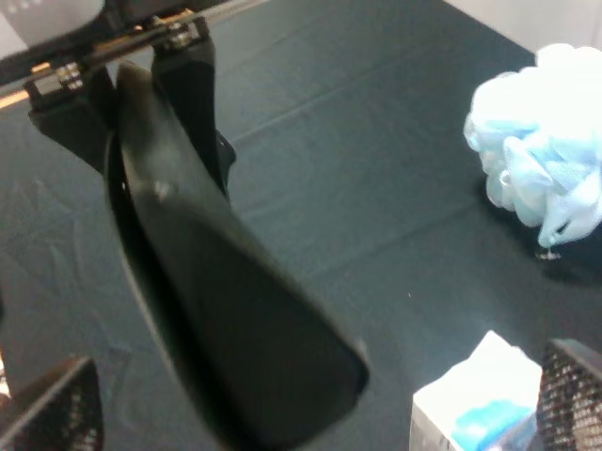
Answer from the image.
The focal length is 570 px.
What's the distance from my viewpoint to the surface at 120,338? roughly 45.9 cm
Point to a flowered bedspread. no flowered bedspread in this image
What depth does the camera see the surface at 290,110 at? roughly 60.9 cm
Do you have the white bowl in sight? no
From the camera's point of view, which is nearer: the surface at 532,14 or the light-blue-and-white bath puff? the light-blue-and-white bath puff
